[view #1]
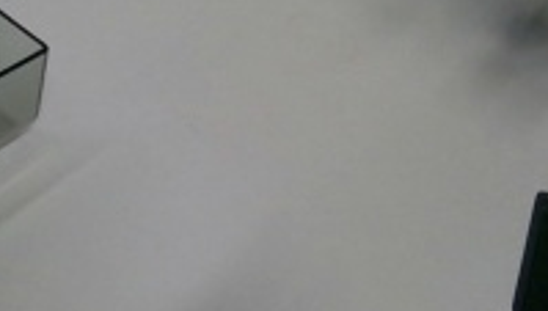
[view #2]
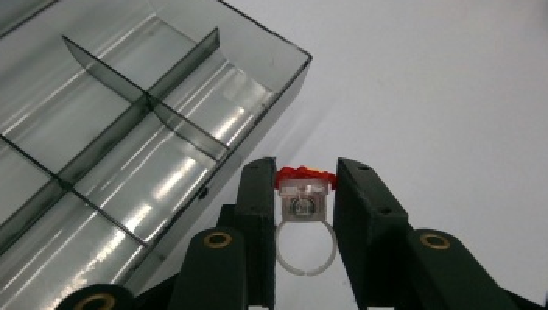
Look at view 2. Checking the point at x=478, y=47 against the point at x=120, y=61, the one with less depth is the point at x=120, y=61.
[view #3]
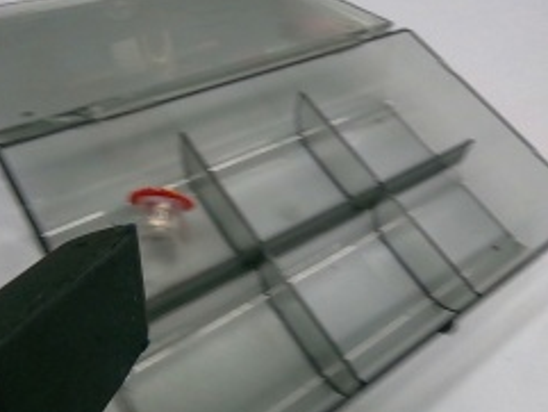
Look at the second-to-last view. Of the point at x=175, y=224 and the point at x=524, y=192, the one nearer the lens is the point at x=175, y=224.
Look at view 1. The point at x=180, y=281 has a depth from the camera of 20.1cm.
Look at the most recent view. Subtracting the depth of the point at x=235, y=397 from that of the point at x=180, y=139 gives 3.5cm.
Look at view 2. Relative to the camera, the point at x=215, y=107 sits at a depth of 20.8cm.
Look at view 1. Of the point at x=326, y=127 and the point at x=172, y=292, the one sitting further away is the point at x=326, y=127.
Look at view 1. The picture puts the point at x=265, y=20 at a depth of 31.7cm.
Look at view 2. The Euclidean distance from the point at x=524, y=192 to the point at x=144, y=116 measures 23.9cm.
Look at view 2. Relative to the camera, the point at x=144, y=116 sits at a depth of 19.1cm.
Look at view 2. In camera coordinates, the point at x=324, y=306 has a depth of 17.0cm.
